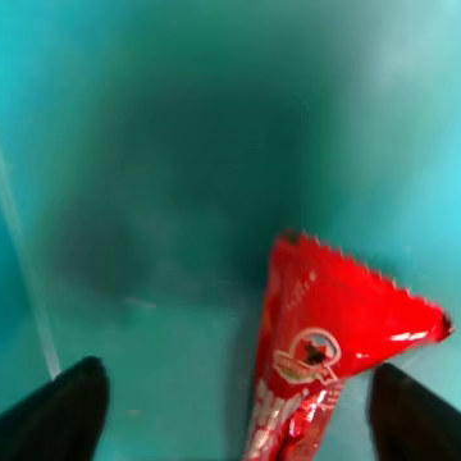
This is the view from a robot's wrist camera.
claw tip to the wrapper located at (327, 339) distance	2.8 centimetres.
